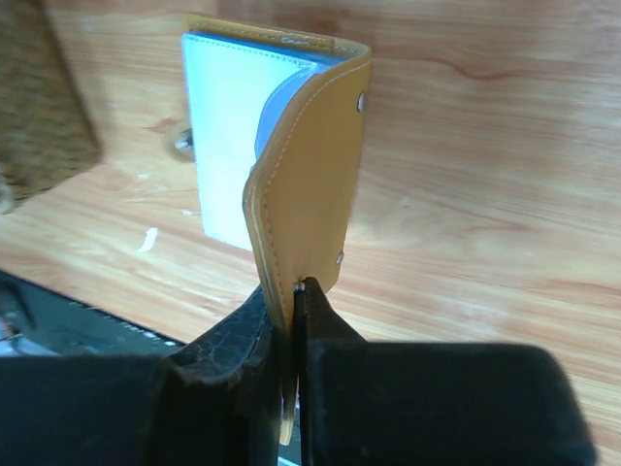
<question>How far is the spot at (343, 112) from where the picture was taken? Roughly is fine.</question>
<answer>~13 cm</answer>
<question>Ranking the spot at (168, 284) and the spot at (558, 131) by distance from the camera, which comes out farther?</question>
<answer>the spot at (168, 284)</answer>
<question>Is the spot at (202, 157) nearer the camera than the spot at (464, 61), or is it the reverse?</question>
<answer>the spot at (464, 61)</answer>
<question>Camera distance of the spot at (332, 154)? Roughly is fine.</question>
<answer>~13 cm</answer>
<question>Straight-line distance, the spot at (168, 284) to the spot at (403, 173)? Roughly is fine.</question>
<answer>~21 cm</answer>
